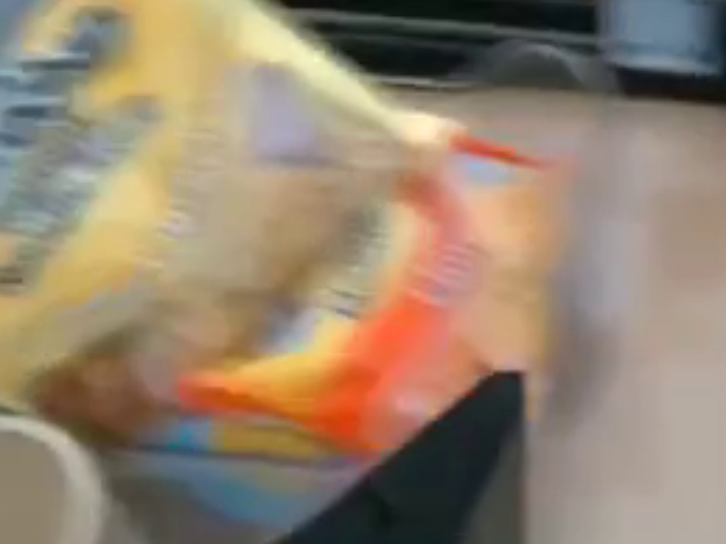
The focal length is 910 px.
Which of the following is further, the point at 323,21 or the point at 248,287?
the point at 323,21

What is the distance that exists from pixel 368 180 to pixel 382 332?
5.0cm

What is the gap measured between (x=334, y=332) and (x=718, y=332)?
182mm

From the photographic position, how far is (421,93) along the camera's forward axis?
0.468 metres

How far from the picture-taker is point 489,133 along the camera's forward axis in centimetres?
45.0

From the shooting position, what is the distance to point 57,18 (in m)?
0.264

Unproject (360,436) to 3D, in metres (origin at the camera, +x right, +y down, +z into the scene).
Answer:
(0.000, 0.047, 0.268)

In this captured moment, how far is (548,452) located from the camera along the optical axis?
336mm

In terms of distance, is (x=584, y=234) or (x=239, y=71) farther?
(x=584, y=234)

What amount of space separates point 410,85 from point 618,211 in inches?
5.15

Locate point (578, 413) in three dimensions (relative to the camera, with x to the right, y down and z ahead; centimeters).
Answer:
(8.4, 5.5, 34.5)

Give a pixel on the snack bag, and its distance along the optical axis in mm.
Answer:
[175, 231], 273 mm

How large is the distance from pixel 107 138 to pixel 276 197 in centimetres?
4.8

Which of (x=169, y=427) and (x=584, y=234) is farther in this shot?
(x=584, y=234)

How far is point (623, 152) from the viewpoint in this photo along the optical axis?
43.6 centimetres

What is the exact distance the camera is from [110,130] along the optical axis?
10.57 inches

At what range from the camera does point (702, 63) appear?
44.6 centimetres

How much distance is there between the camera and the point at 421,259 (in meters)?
0.281
